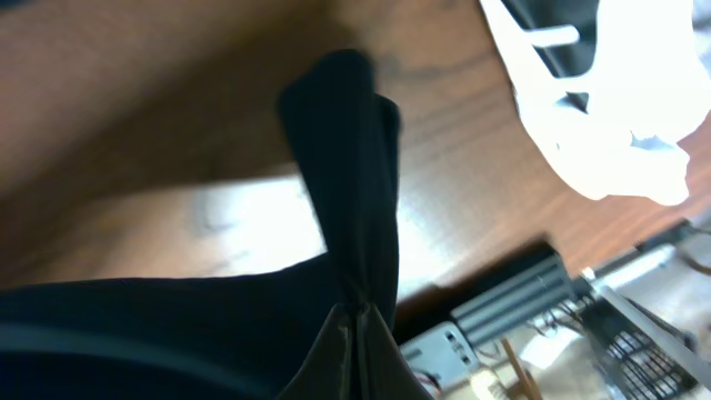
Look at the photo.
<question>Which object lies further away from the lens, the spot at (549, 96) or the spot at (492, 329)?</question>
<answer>The spot at (492, 329) is more distant.</answer>
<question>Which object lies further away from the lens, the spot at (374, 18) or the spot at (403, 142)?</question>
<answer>The spot at (403, 142) is more distant.</answer>
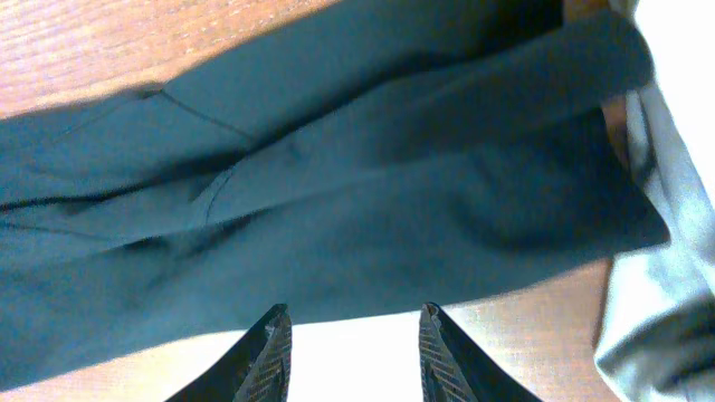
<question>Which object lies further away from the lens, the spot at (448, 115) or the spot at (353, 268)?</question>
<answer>The spot at (353, 268) is more distant.</answer>
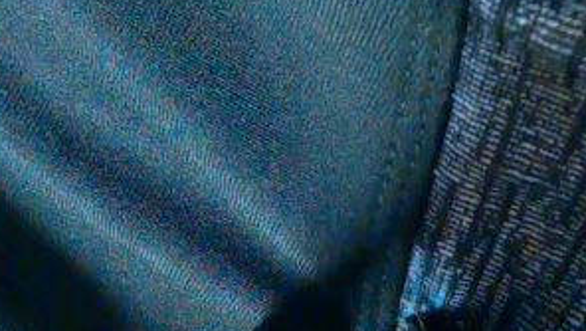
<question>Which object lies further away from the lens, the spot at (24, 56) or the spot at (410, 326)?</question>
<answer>The spot at (24, 56) is more distant.</answer>
